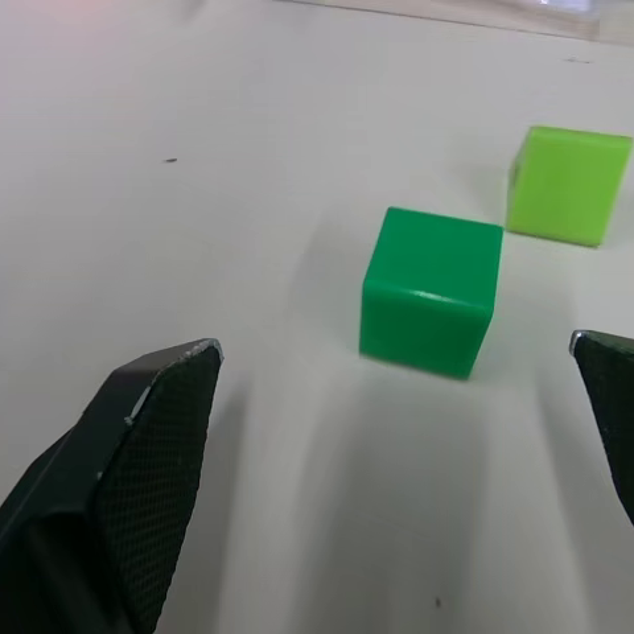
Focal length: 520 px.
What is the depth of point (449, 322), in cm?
11.4
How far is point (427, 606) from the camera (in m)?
0.10
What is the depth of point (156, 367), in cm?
7.7
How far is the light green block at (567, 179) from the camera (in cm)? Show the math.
True size: about 3.5 cm
Endpoints: (555, 241), (577, 131)
Size in pixels = sqrt((577 - 555)^2 + (241 - 131)^2) = 112 px
Depth = focal length * true size / size in pixels = 520 * 3.5 / 112 = 16.2 cm
